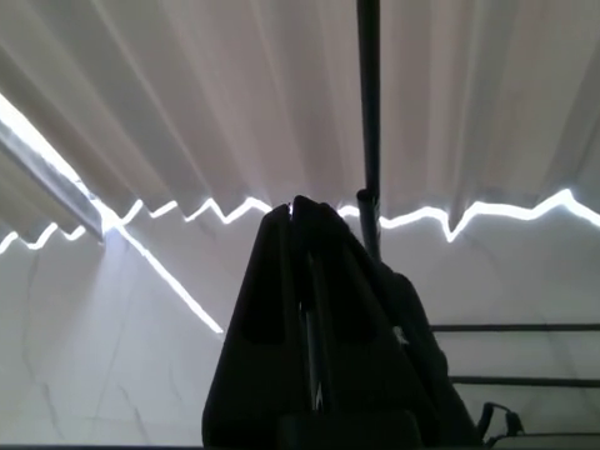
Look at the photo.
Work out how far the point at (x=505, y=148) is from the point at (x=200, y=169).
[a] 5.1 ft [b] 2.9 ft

[b] 2.9 ft

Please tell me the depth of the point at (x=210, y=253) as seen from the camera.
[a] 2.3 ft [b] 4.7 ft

[b] 4.7 ft

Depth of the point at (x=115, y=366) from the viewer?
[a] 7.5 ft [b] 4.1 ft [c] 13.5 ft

[b] 4.1 ft

